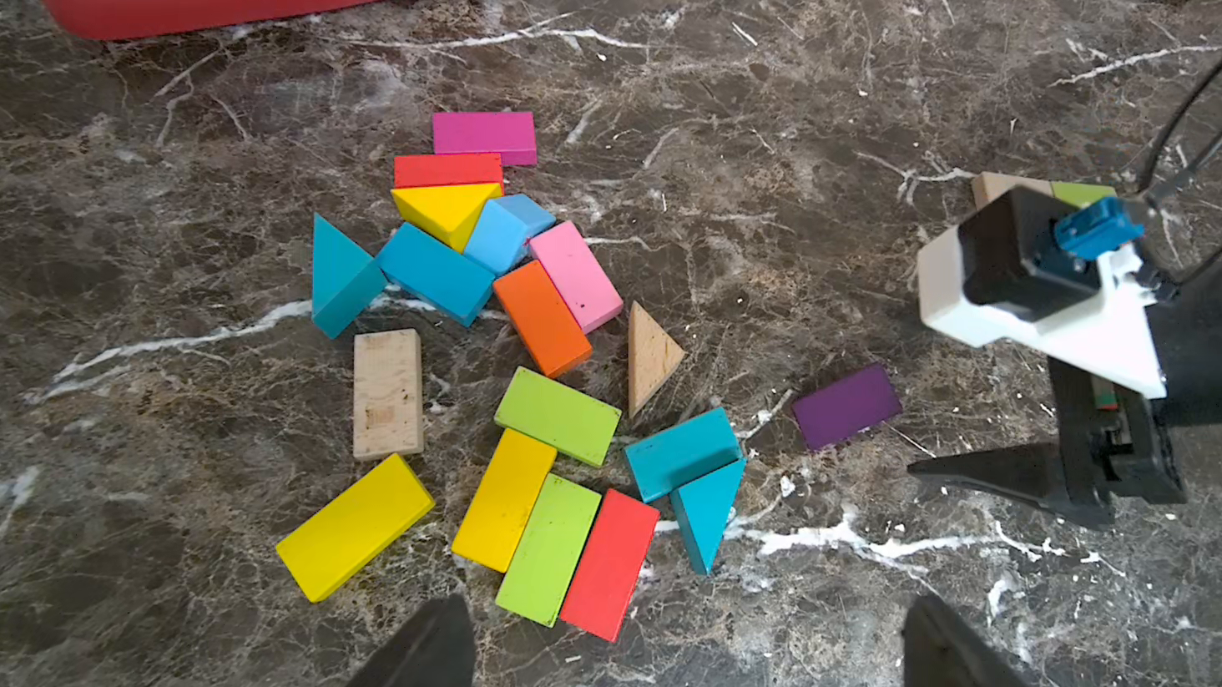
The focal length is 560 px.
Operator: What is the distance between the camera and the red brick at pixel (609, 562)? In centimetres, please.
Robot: Around 27.6 centimetres.
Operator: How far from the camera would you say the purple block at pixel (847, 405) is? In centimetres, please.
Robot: Around 34.1 centimetres.
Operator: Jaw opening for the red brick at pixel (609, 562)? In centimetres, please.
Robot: Around 2.9 centimetres.
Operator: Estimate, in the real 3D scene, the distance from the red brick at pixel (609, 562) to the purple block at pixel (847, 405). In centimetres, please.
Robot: Around 16.4 centimetres.
